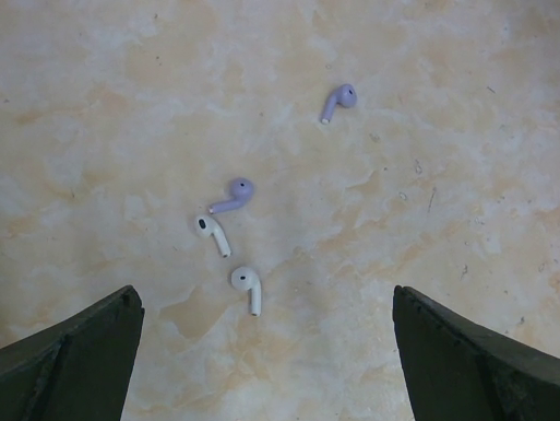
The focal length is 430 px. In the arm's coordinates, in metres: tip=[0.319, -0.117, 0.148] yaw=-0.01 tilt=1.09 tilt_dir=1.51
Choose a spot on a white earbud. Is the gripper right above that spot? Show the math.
White earbud: at (243, 278)
Spot straight below the gripper: (250, 316)
Error right in the image ~ -0.004 m
Error up in the image ~ 0.024 m
Image right, in the arm's axes = (cos(yaw), sin(yaw)) = (cos(-0.01), sin(-0.01)) = (1.000, -0.010)
Image up, in the arm's axes = (-sin(yaw), cos(yaw)) = (0.010, 1.000)
Move = error right * image right + error up * image up = -0.004 * (1.000, -0.010) + 0.024 * (0.010, 1.000) = (-0.004, 0.024) m
Target = tip + move = (0.319, -0.117) + (-0.004, 0.024) = (0.315, -0.093) m
Length of the move = sqrt((-0.004)**2 + 0.024**2) = 0.024 m
Lined up (within 0.02 m)? 0.024 >= 0.02, so no
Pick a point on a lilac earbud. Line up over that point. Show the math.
Lilac earbud: at (343, 95)
Spot straight below the gripper: (250, 316)
Error right in the image ~ 0.062 m
Error up in the image ~ 0.152 m
Image right, in the arm's axes = (cos(yaw), sin(yaw)) = (cos(-0.01), sin(-0.01)) = (1.000, -0.010)
Image up, in the arm's axes = (-sin(yaw), cos(yaw)) = (0.010, 1.000)
Move = error right * image right + error up * image up = 0.062 * (1.000, -0.010) + 0.152 * (0.010, 1.000) = (0.064, 0.151) m
Target = tip + move = (0.319, -0.117) + (0.064, 0.151) = (0.383, 0.034) m
Length of the move = sqrt(0.064**2 + 0.151**2) = 0.164 m
Lined up before moving (within 0.02 m)? 0.164 >= 0.02, so no
